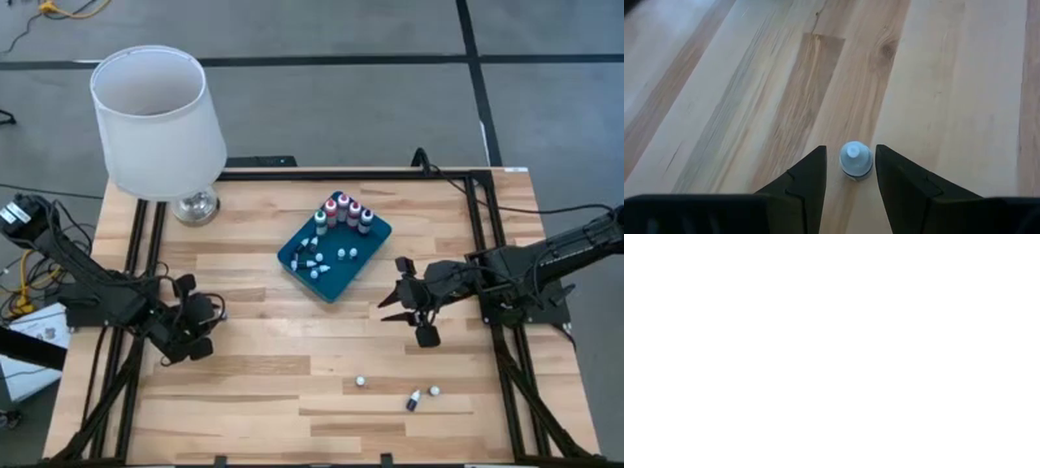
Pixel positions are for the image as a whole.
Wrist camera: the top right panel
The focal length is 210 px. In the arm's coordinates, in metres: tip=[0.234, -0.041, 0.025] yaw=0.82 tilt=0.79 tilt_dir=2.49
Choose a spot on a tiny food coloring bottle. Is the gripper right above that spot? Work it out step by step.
Tiny food coloring bottle: pixel (856, 163)
Where the gripper would land: (853, 159)
Error right in the image ≈ 0.001 m
Error up in the image ≈ -0.001 m
Image right, in the arm's axes = (cos(yaw), sin(yaw)) = (cos(0.82), sin(0.82)) = (0.682, 0.731)
Image up, in the arm's axes = (-sin(yaw), cos(yaw)) = (-0.731, 0.682)
Move = error right * image right + error up * image up = 0.001 * (0.682, 0.731) + (-0.001) * (-0.731, 0.682) = (0.001, 0.000) m
Goal = tip + move = (0.234, -0.041) + (0.001, 0.000) = (0.235, -0.041) m
Length of the move = sqrt(0.001^2 + 0.000^2) = 0.001 m
Lined up (within 0.02 m)? 0.001 < 0.02, so yes
